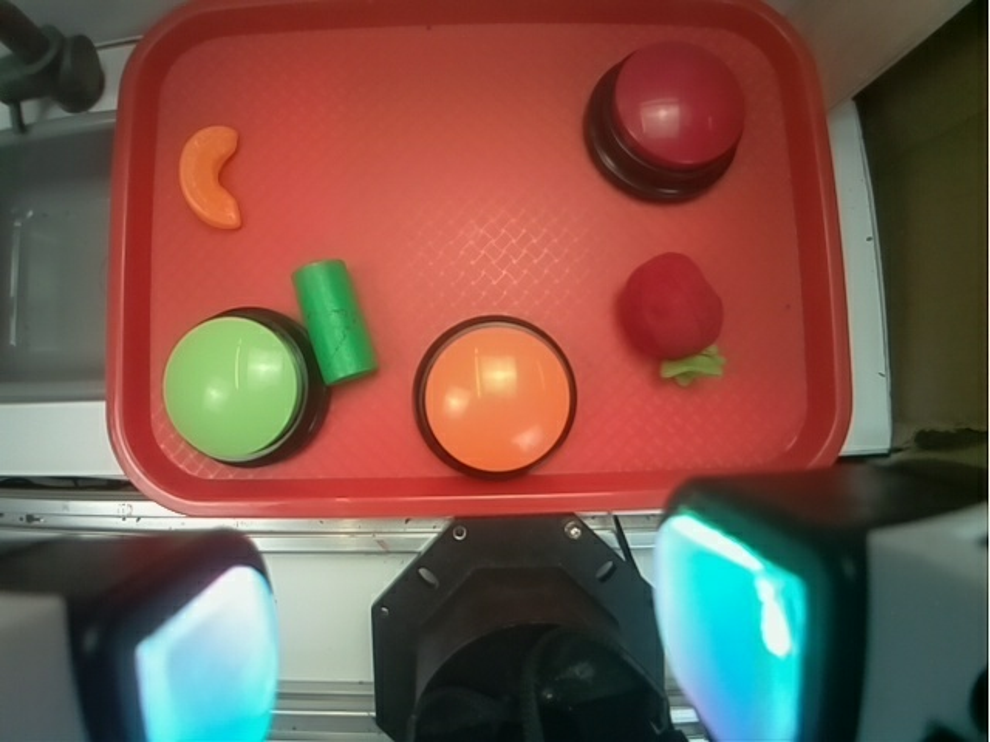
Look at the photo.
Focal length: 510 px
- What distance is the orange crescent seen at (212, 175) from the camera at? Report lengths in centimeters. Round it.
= 29
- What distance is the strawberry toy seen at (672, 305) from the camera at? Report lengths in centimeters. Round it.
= 26
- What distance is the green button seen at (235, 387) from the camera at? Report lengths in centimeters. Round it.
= 25
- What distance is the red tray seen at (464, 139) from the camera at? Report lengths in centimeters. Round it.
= 30
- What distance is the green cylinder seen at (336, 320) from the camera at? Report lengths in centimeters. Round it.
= 27
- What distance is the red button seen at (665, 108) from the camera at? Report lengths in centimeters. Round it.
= 26
